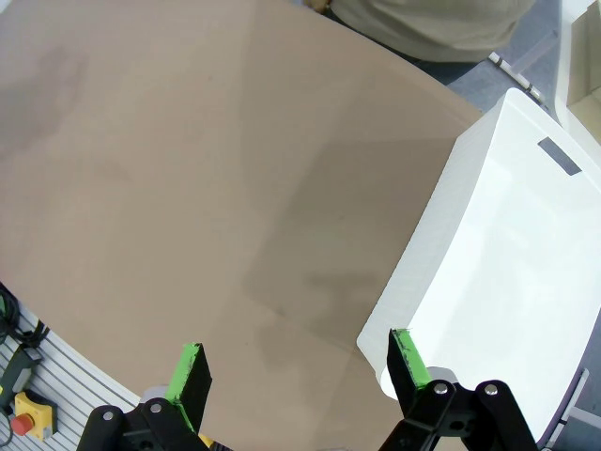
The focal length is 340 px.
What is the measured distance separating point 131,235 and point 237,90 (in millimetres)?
233

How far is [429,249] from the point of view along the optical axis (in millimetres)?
330

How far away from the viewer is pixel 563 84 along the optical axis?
480mm

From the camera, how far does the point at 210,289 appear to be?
0.399 metres

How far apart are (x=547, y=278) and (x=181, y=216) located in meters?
0.531

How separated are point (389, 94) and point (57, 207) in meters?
0.490

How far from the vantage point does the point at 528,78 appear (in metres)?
1.486

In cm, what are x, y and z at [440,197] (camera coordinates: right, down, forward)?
(16.6, -4.1, 38.2)

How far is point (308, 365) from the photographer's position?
402 mm

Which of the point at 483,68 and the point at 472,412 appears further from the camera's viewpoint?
the point at 483,68

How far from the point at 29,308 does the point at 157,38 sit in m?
0.440

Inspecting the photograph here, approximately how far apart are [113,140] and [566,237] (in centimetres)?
67.2

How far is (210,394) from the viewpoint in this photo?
39.0 cm

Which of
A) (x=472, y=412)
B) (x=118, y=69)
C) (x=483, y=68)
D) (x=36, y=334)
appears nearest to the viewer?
(x=472, y=412)

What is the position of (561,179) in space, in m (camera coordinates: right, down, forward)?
(0.358, -0.073, 0.370)

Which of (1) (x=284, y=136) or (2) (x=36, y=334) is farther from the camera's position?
(2) (x=36, y=334)

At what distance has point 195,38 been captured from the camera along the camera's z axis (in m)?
0.423

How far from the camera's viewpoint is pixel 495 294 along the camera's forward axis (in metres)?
0.421

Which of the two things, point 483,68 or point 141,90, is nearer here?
point 141,90

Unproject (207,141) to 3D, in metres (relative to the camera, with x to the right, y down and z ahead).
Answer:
(-0.120, -0.116, 0.413)

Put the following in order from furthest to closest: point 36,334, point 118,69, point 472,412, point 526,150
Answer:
1. point 36,334
2. point 118,69
3. point 526,150
4. point 472,412

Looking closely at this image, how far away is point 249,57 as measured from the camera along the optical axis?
1.397 ft

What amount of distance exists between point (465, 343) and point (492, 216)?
181 millimetres
